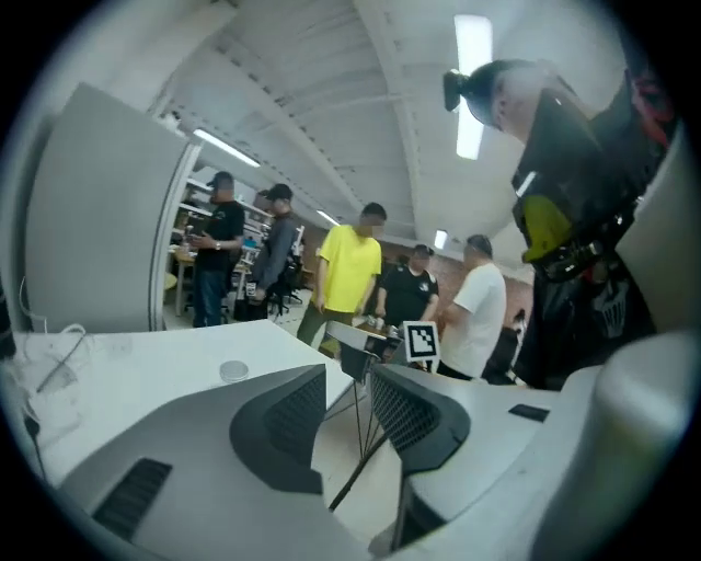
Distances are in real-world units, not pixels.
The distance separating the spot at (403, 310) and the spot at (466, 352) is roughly 0.89 meters.
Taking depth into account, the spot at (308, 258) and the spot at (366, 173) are 3.12 meters apart.
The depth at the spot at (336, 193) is 3.66 meters.
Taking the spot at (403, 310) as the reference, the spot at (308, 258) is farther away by 3.41 meters.
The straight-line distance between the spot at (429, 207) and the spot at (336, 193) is 2.13 meters.
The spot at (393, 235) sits 4.75 meters from the camera.
